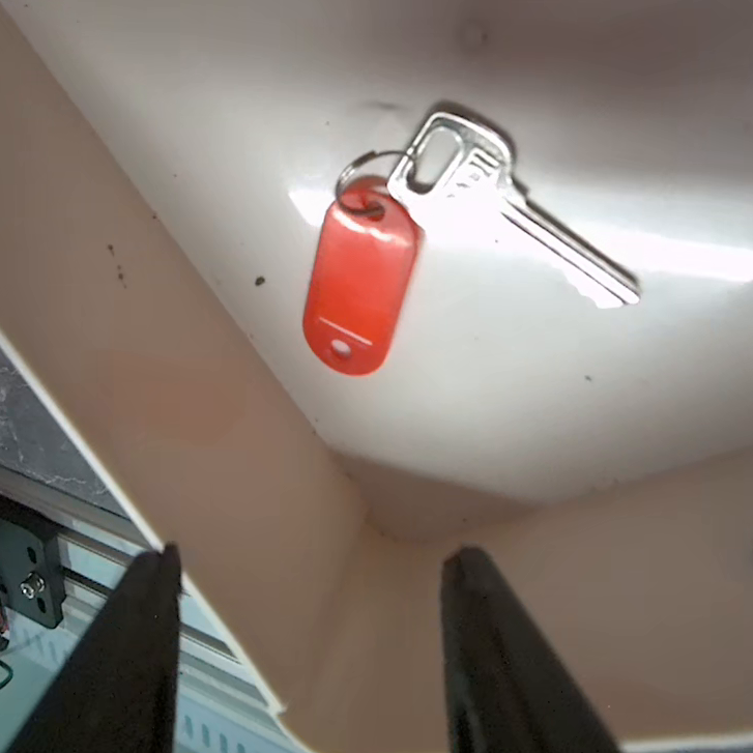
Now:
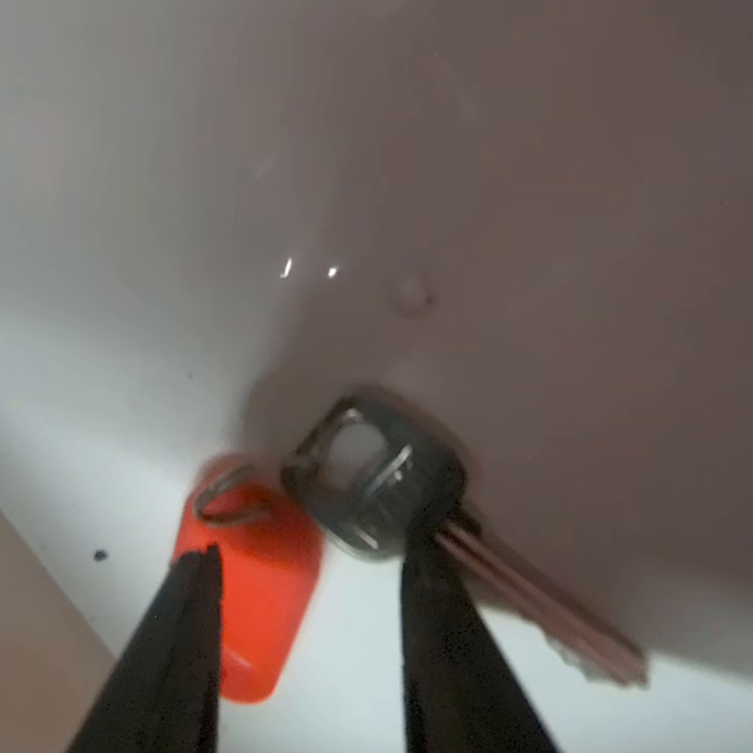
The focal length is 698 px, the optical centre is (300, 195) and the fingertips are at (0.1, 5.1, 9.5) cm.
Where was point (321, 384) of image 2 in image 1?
[416, 107]
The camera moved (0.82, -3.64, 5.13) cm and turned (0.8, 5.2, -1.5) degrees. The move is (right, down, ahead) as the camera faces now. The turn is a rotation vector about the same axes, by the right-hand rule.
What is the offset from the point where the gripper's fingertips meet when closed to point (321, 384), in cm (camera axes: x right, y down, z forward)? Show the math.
In image 1: (416, 107)
Lens distortion: small
Corrected for the turn = (416, 107) rotated by (-0.8, -5.2, 1.5) degrees = (354, 120)
Disparity in y = 120 - 384 = -264 px
Pixels from centre = 120 - 195 = -75 px
Depth = (focal length * move down - pixels from centre * move ahead) / disparity = (698 * (-3.64) - (-75) * 5.13) / (-264) = (-2540.72 - (-384.75)) / (-264) = -2155.97 / (-264) = 8.2 cm
Right of the camera = (x - centre x) * depth / focal length = (321 - 300) * 8.2 / 698 = 0.2 cm
Down from the camera = (y - centre y) * depth / focal length = (384 - 195) * 8.2 / 698 = 2.2 cm
From the fingertips = (right, down, depth) - fingertips = (0.2, 2.2, 8.2) - (0.1, 5.1, 9.5) = (0.1, -2.9, -1.3) cm
Is that point where the fingertips would close? no
